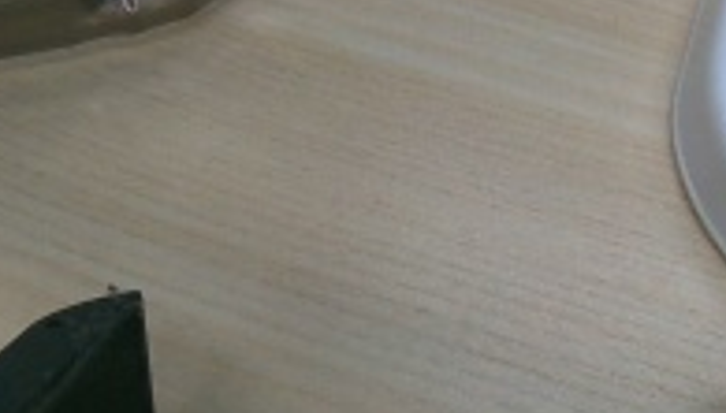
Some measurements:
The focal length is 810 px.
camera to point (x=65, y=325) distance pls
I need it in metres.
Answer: Roughly 0.079m.
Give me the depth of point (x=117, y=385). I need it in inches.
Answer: Estimated at 3.1in.
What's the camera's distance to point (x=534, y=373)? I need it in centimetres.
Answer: About 10.6cm from the camera.
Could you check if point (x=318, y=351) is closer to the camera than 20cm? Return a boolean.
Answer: True
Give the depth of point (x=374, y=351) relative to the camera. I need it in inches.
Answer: 4.3in.
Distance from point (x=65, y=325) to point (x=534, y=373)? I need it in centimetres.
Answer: Best guess: 5.9cm.
